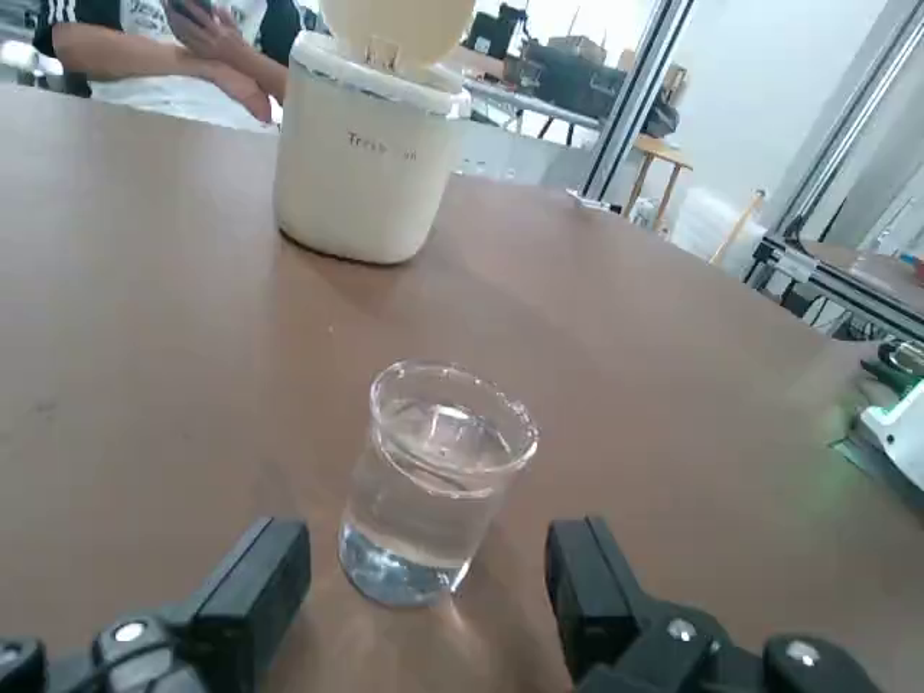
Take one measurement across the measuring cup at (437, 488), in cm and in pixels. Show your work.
Physical size ≈ 8.7 cm
Endpoints: (412, 605), (464, 370)
Size in pixels = √((464 - 412)² + (605 - 370)²) = 241 px
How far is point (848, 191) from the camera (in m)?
3.31
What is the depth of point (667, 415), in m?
0.39
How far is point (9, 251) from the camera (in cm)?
30.3
